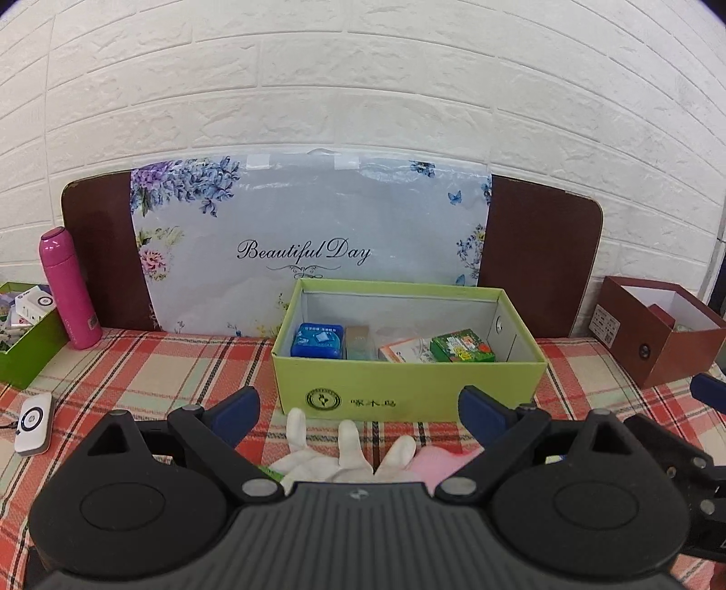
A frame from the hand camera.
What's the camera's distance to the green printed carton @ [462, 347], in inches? About 15.5 inches.
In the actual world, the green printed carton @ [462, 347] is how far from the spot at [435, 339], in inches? About 1.4 inches.
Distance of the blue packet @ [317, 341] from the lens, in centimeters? About 38.3 centimeters.
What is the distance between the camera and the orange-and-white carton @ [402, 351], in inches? About 16.9 inches.
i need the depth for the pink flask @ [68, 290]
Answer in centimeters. About 37.1 centimeters.
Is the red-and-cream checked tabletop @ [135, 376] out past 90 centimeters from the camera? No.
